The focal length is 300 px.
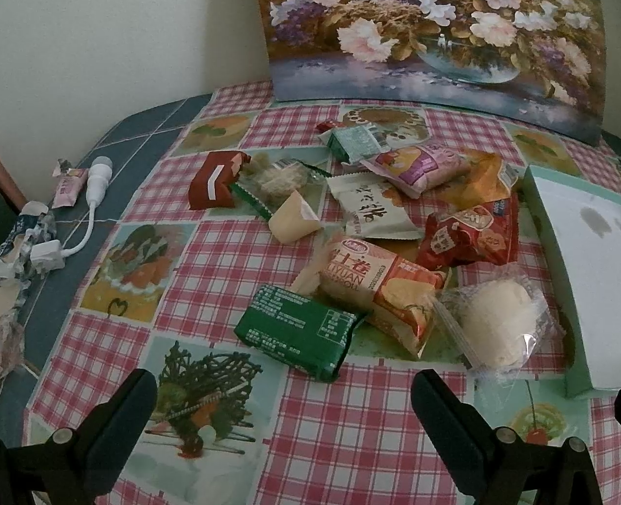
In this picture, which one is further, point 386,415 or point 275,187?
point 275,187

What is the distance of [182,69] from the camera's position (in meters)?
0.512

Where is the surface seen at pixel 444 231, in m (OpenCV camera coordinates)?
(0.091, -0.016, 0.191)

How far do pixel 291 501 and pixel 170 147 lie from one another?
47.3 cm

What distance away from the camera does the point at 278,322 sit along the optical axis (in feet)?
0.608

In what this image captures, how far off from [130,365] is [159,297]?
2.60 inches

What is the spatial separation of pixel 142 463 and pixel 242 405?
3.54 inches

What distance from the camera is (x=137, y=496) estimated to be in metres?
0.128

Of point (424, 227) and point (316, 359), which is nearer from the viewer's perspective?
point (316, 359)

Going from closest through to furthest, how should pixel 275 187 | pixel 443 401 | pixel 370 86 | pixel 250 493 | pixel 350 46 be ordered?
pixel 443 401 < pixel 250 493 < pixel 275 187 < pixel 350 46 < pixel 370 86

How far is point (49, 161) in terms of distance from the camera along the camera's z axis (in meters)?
0.715

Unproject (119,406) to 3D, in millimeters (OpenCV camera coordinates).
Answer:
(-56, 45, 67)

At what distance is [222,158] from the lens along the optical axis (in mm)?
317

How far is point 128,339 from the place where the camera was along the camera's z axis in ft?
0.711

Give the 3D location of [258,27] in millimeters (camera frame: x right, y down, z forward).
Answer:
(-83, -423, 439)

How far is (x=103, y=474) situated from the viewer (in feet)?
0.159

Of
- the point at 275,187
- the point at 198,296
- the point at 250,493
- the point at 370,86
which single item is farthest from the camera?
the point at 370,86

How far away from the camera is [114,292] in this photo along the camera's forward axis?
0.251m

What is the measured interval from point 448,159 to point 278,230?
0.575 ft

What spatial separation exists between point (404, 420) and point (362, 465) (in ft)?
0.125

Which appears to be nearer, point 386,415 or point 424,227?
point 386,415

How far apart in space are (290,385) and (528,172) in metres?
0.304

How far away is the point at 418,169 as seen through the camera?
24.3cm
